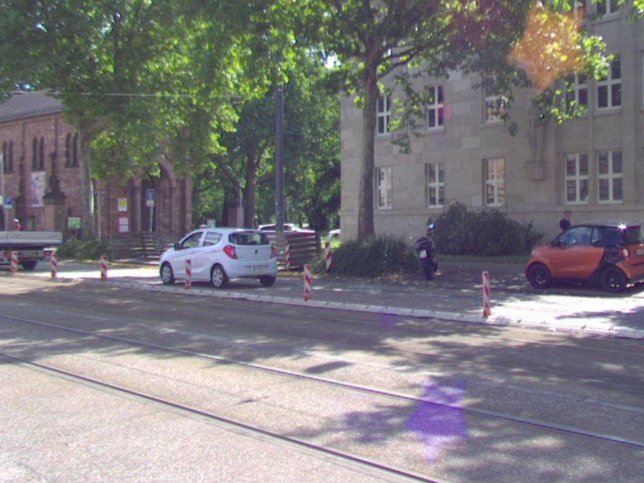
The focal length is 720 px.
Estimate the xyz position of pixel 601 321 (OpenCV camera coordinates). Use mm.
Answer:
(4214, 1185, 10503)

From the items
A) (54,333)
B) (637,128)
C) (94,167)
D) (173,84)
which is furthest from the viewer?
(94,167)

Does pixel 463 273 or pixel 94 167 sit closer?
pixel 463 273

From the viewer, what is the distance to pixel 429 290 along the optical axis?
17662 millimetres

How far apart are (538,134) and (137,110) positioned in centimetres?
2155

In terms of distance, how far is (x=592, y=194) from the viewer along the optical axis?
26.6 metres

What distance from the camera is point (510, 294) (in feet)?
52.5

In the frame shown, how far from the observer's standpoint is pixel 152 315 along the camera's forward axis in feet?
42.6

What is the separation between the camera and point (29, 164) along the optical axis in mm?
58226

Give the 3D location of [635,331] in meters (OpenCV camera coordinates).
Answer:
(3.96, 1.11, 8.77)

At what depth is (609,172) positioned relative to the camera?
32.1 m

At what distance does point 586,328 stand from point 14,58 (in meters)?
27.7

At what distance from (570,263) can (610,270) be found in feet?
3.21

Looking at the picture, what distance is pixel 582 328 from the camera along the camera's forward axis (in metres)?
9.29

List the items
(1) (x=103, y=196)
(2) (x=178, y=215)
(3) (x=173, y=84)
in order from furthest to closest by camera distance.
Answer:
1. (2) (x=178, y=215)
2. (1) (x=103, y=196)
3. (3) (x=173, y=84)

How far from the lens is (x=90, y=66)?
35.3 meters

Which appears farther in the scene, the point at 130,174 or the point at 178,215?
the point at 178,215

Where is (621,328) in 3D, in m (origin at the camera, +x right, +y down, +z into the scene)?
(3.84, 1.08, 8.90)

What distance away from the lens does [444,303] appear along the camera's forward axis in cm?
1388

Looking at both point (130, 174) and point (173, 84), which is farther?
point (130, 174)

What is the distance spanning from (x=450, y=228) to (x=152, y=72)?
68.0 ft

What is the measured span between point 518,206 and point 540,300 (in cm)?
1522

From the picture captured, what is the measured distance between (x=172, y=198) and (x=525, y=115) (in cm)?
3346
